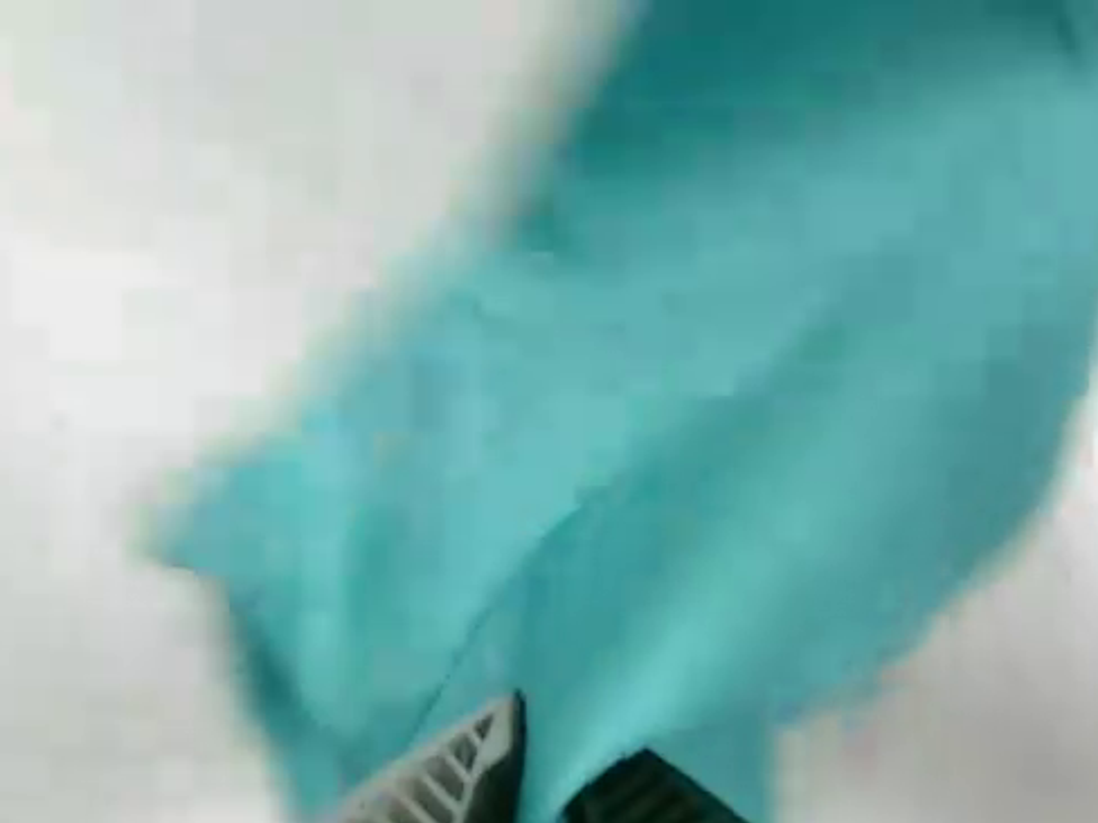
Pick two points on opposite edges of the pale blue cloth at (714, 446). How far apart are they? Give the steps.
Physical span ≈ 13.2 cm
Edges: (476, 251), (925, 620)
Span in the image = √((925 - 476)² + (620 - 251)²) = 581 px
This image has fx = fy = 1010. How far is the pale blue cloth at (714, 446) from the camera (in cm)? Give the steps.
Depth = focal length · physical span / span in the image = 1010 · 13.2 / 581 = 22.9 cm
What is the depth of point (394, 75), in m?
0.229
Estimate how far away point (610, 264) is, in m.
0.220
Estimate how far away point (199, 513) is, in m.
0.254
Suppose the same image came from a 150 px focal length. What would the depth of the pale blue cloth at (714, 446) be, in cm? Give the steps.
Depth = focal length · physical span / span in the image = 150 · 13.2 / 581 = 3.4 cm
